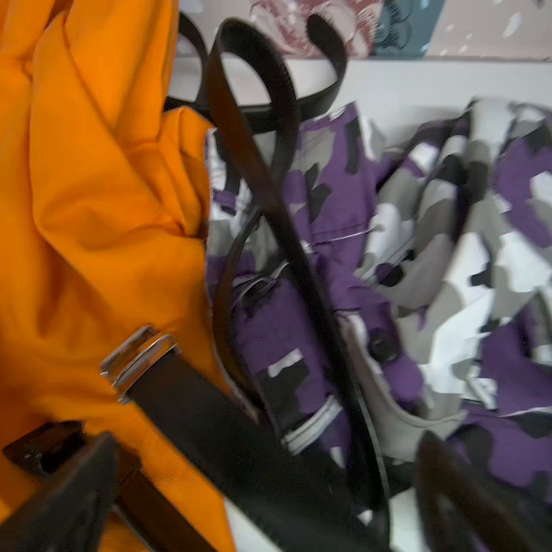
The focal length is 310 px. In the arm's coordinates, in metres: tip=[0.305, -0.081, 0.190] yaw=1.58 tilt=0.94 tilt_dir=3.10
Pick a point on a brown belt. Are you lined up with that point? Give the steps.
Brown belt: pixel (149, 506)
Spot straight below the gripper: (251, 440)
Error right in the image ≈ -0.067 m
Error up in the image ≈ -0.035 m
Image right, in the arm's axes = (cos(yaw), sin(yaw)) = (cos(1.58), sin(1.58)) = (-0.009, 1.000)
Image up, in the arm's axes = (-sin(yaw), cos(yaw)) = (-1.000, -0.009)
Move = error right · image right + error up · image up = -0.067 · (-0.009, 1.000) + (-0.035) · (-1.000, -0.009) = (0.036, -0.067) m
Target = tip + move = (0.305, -0.081) + (0.036, -0.067) = (0.341, -0.148) m
Distance to move = √(0.036² + (-0.067)²) = 0.076 m
Lined up (within 0.02 m)? 0.076 ≥ 0.02, so no
